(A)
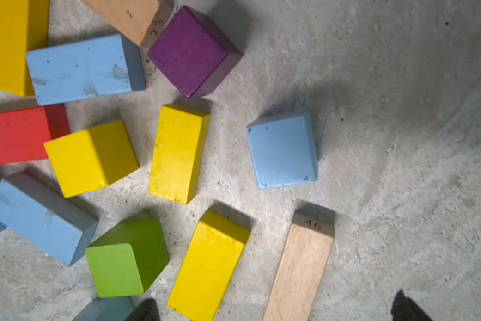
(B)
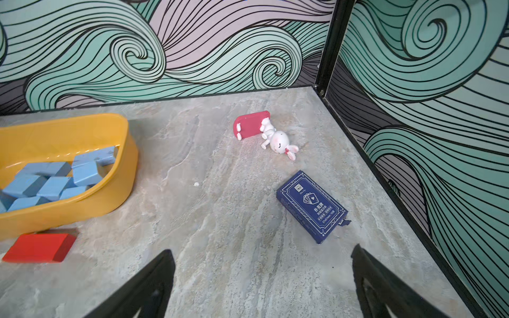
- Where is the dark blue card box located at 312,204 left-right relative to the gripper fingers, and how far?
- It's 8.0 cm to the right.
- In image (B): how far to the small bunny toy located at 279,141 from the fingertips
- Close to 25.9 cm.
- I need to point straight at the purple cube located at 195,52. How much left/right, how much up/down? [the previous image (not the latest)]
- About 3.6 cm to the left and 5.6 cm up.
